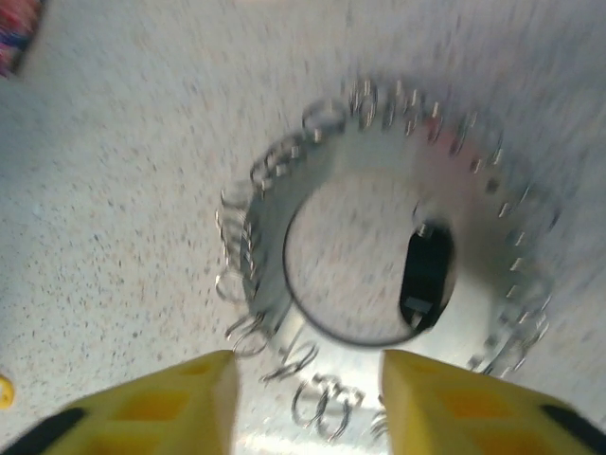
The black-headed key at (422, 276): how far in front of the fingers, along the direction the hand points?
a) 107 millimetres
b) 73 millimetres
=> b
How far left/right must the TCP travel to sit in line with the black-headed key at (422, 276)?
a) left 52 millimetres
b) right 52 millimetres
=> b
